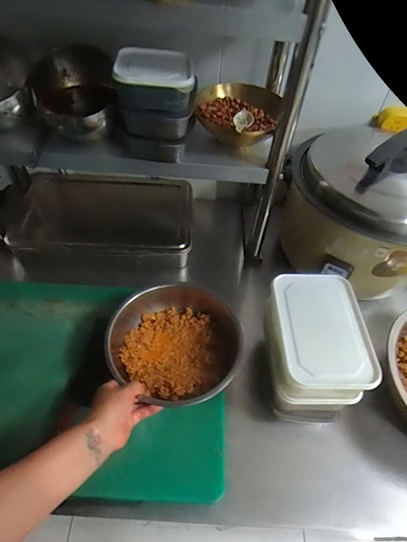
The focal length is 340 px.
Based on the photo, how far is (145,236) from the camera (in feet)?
3.131

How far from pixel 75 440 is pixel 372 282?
0.667 metres

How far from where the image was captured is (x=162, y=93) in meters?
0.594

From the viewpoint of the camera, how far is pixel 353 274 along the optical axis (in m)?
0.756

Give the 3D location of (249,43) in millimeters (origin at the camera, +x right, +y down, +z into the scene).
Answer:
(101, -496, 751)

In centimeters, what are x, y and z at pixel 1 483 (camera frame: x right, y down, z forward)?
(-22.3, 23.5, 38.0)

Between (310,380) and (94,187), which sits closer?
(310,380)

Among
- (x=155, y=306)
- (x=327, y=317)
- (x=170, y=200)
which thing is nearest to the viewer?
(x=327, y=317)

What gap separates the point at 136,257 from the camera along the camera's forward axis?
829 millimetres

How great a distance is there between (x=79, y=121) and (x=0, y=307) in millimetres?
432

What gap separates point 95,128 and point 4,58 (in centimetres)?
28.0

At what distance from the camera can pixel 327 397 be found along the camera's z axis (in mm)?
571

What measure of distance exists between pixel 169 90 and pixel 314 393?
0.566 m

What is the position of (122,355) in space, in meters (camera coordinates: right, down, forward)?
(-0.154, 0.161, 0.659)

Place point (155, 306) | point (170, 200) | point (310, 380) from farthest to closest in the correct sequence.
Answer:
point (170, 200)
point (155, 306)
point (310, 380)

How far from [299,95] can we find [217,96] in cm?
20.7

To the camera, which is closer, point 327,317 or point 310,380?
point 310,380

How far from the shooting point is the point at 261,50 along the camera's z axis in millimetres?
758

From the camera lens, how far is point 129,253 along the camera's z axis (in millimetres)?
823

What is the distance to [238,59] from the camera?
31.08 inches

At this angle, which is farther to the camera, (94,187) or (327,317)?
(94,187)

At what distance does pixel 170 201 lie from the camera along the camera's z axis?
3.114ft

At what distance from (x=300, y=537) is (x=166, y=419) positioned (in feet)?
3.133
